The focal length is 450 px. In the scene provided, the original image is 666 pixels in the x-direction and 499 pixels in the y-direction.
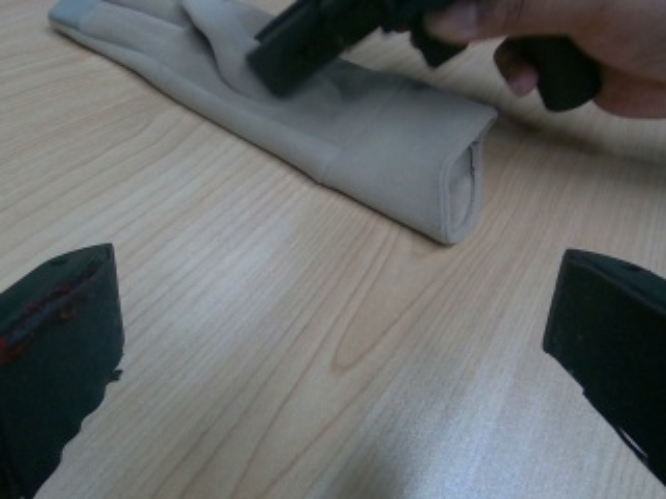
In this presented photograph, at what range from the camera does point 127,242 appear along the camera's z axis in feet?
0.50

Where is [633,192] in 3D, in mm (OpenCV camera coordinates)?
(143, -27, 228)

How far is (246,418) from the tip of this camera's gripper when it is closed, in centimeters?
4.6

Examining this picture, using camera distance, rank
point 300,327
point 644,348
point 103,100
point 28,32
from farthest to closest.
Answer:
point 28,32 → point 103,100 → point 300,327 → point 644,348

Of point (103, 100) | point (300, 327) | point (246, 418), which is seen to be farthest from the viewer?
point (103, 100)

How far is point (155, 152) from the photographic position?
184mm

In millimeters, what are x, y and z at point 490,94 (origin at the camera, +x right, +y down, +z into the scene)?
(89, -89, 268)

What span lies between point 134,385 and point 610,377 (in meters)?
0.11

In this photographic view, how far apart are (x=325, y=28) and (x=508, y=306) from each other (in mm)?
127

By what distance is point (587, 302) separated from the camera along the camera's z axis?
0.08 meters

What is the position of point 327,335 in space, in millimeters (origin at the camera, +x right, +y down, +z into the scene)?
(-2, 27, 144)

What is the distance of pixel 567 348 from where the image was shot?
0.294ft

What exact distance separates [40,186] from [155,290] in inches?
2.63

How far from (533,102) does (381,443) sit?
0.22 metres

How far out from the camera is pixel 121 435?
0.369 feet

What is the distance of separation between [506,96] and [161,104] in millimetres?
192

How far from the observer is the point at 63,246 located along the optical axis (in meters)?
0.15

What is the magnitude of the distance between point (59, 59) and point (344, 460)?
22.9 cm

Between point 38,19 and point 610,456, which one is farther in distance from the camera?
point 38,19

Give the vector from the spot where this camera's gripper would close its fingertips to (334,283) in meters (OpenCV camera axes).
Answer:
(0.001, 0.004, 0.044)

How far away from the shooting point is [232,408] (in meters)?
0.12

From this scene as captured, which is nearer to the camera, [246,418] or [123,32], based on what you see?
[246,418]

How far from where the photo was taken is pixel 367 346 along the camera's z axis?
5.70 inches

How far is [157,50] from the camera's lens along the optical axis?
0.22m

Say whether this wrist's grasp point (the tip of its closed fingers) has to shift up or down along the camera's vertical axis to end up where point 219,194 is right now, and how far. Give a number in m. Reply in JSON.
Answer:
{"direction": "up", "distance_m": 0.029}

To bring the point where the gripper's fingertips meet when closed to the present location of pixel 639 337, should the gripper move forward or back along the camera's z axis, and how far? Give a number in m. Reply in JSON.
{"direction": "back", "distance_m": 0.040}
